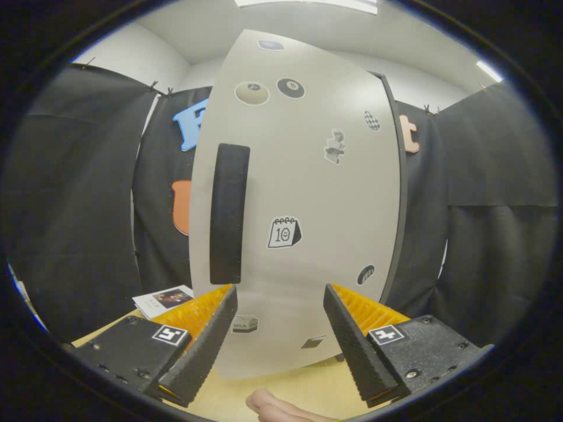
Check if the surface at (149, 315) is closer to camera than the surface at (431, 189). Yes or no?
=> yes
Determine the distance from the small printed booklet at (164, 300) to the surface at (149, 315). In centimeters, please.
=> 12.2
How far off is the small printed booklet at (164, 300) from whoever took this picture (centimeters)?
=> 53.3
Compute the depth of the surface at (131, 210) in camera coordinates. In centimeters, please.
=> 81.2
